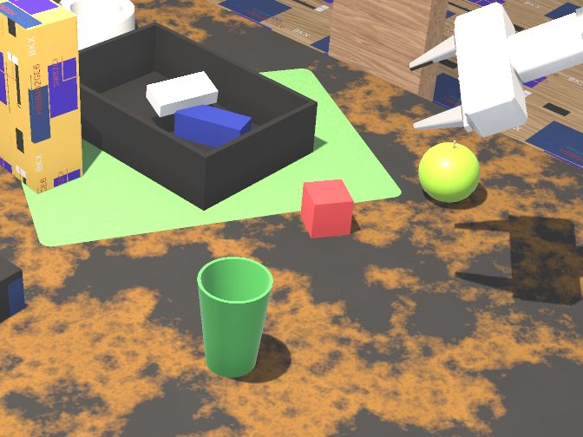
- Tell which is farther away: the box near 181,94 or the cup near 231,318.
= box
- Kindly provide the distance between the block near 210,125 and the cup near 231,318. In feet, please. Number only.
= 1.5
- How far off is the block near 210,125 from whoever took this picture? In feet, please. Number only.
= 4.9
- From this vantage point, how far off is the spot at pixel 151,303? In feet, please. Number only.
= 4.1
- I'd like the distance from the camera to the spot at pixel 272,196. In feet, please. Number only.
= 4.7
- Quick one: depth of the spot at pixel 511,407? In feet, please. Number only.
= 3.8
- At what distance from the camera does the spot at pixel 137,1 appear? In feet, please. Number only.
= 6.1
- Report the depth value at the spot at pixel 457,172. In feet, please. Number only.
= 4.6
